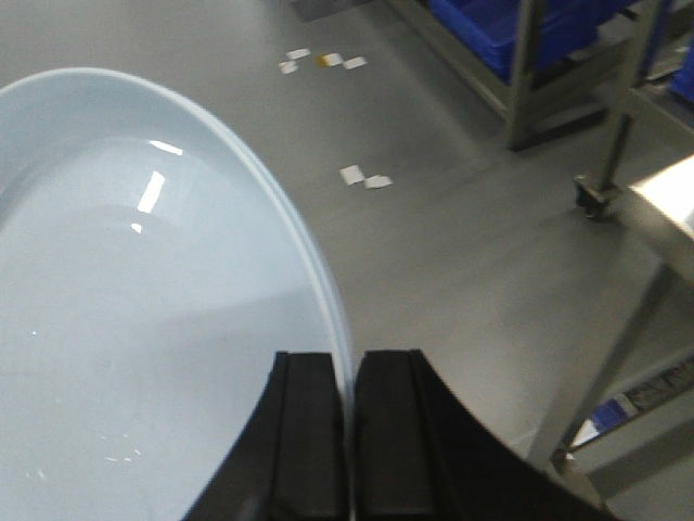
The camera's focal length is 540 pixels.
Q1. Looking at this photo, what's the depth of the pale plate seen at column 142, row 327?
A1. 15.9 centimetres

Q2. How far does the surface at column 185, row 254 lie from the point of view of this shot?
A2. 15.5 centimetres

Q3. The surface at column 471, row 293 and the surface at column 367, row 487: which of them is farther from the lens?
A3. the surface at column 471, row 293

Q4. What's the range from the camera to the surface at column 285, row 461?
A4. 8.0 centimetres

